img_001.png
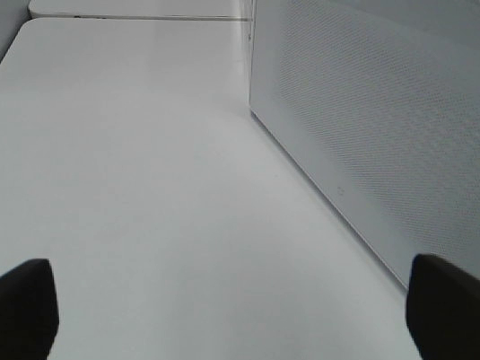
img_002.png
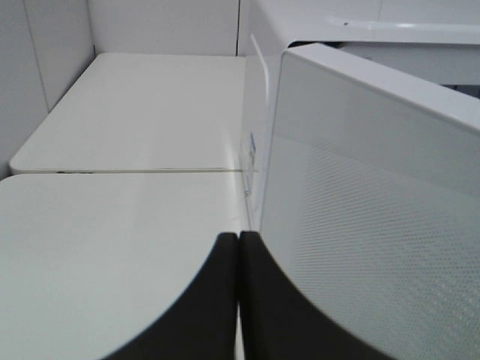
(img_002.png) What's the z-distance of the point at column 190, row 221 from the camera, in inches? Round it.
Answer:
18 inches
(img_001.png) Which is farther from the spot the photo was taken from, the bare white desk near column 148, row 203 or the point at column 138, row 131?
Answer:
the point at column 138, row 131
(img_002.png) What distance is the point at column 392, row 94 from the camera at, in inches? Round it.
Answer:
7 inches
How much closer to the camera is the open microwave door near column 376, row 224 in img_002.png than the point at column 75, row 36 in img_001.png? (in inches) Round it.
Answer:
17 inches
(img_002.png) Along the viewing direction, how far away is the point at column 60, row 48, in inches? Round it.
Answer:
29 inches
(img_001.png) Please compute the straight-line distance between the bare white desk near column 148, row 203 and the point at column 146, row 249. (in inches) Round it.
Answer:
2 inches
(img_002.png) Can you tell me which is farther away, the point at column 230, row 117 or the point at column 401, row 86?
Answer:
the point at column 230, row 117
